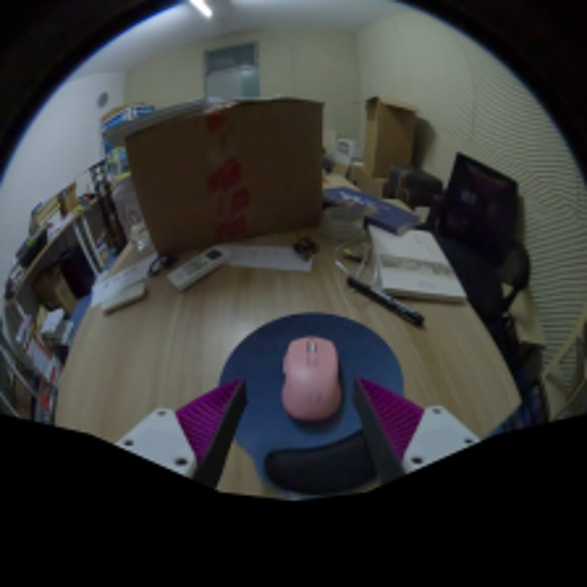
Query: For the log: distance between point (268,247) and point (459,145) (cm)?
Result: Around 182cm.
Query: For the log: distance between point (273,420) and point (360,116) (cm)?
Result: Around 418cm.
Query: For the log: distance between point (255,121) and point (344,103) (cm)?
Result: Around 371cm.
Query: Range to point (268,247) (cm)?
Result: Around 49cm.
